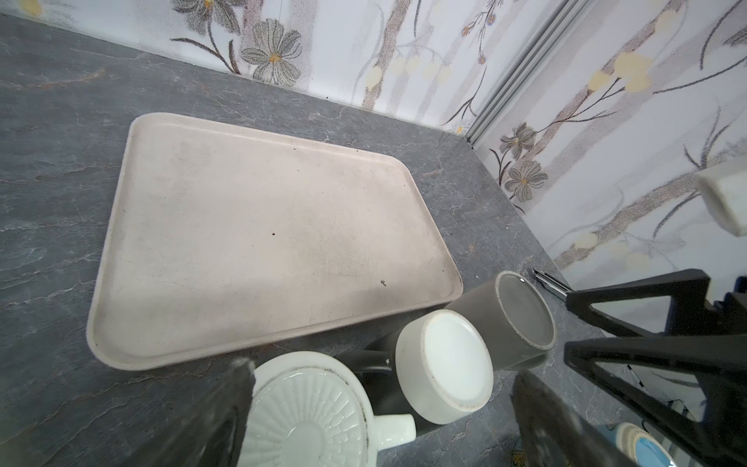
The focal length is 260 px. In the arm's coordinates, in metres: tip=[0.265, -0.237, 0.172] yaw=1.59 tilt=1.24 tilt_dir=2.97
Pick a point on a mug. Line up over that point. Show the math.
Mug: pixel (507, 310)
Going straight down, the gripper lands at: (315, 416)
Offset right in the picture ≈ 0.163 m
Offset up in the picture ≈ 0.084 m
Picture right, in the arm's axes = (cos(yaw), sin(yaw)) = (cos(1.59), sin(1.59)) = (-0.019, 1.000)
Picture up, in the arm's axes = (-sin(yaw), cos(yaw)) = (-1.000, -0.019)
Move = offset right * picture right + offset up * picture up = 0.163 * (-0.019, 1.000) + 0.084 * (-1.000, -0.019) = (-0.087, 0.161) m
Target = tip + move = (0.265, -0.237) + (-0.087, 0.161) = (0.178, -0.076) m
Length of the move = sqrt((-0.087)^2 + 0.161^2) = 0.183 m
Lined up before the move (within 0.02 m)? 0.183 >= 0.02, so no
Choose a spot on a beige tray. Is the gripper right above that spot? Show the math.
Beige tray: pixel (263, 232)
Going straight down, the gripper lands at: (315, 416)
Offset right in the picture ≈ -0.060 m
Offset up in the picture ≈ 0.167 m
Picture right, in the arm's axes = (cos(yaw), sin(yaw)) = (cos(1.59), sin(1.59)) = (-0.019, 1.000)
Picture up, in the arm's axes = (-sin(yaw), cos(yaw)) = (-1.000, -0.019)
Move = offset right * picture right + offset up * picture up = -0.060 * (-0.019, 1.000) + 0.167 * (-1.000, -0.019) = (-0.166, -0.063) m
Target = tip + move = (0.265, -0.237) + (-0.166, -0.063) = (0.099, -0.300) m
Length of the move = sqrt((-0.166)^2 + (-0.063)^2) = 0.178 m
Lined up (within 0.02 m)? 0.178 >= 0.02, so no
